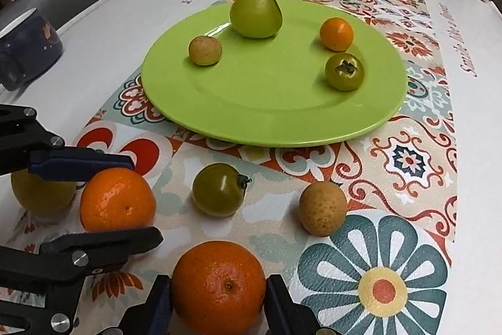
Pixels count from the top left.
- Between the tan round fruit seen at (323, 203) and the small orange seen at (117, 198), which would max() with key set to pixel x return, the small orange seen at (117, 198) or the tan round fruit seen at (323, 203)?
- The tan round fruit.
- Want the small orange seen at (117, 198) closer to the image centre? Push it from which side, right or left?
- Left.
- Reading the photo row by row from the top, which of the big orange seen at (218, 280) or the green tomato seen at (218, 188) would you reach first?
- The green tomato.
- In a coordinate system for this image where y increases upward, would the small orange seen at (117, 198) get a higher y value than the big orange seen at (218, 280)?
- Yes.
